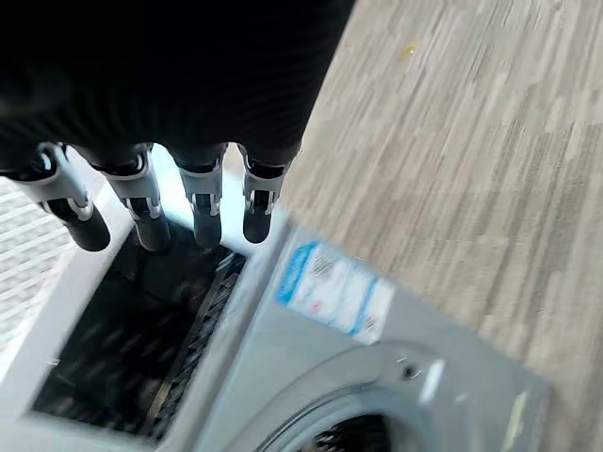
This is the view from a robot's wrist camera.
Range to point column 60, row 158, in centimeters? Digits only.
8.4
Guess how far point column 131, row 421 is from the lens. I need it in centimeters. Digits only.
18.1
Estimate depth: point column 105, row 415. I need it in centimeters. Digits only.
17.3
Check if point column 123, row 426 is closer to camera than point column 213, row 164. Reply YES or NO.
NO
